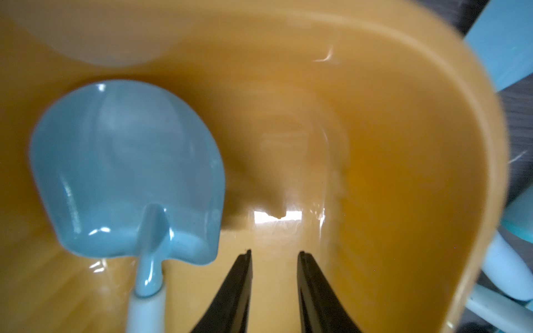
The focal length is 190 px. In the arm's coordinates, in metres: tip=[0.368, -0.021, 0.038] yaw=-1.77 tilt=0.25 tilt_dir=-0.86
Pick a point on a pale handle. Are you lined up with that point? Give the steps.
Pale handle: pixel (147, 308)
Spot straight below the gripper: (265, 234)
Offset right in the picture ≈ -0.071 m
Offset up in the picture ≈ -0.033 m
Picture right, in the arm's axes = (cos(yaw), sin(yaw)) = (cos(-1.77), sin(-1.77)) = (-0.198, -0.980)
Picture up, in the arm's axes = (-sin(yaw), cos(yaw)) = (0.980, -0.198)
Move = offset right * picture right + offset up * picture up = -0.071 * (-0.198, -0.980) + (-0.033) * (0.980, -0.198) = (-0.018, 0.076) m
Goal = tip + move = (0.368, -0.021) + (-0.018, 0.076) = (0.350, 0.055) m
Distance to move = sqrt((-0.018)^2 + 0.076^2) = 0.078 m
Lined up (within 0.02 m)? 0.078 >= 0.02, so no
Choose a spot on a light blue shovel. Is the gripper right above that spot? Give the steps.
Light blue shovel: pixel (126, 161)
Spot straight below the gripper: (265, 234)
Offset right in the picture ≈ -0.067 m
Offset up in the picture ≈ 0.050 m
Picture right, in the arm's axes = (cos(yaw), sin(yaw)) = (cos(-1.77), sin(-1.77)) = (-0.198, -0.980)
Picture up, in the arm's axes = (-sin(yaw), cos(yaw)) = (0.980, -0.198)
Move = offset right * picture right + offset up * picture up = -0.067 * (-0.198, -0.980) + 0.050 * (0.980, -0.198) = (0.062, 0.056) m
Goal = tip + move = (0.368, -0.021) + (0.062, 0.056) = (0.430, 0.035) m
Distance to move = sqrt(0.062^2 + 0.056^2) = 0.084 m
Lined up (within 0.02 m)? 0.084 >= 0.02, so no
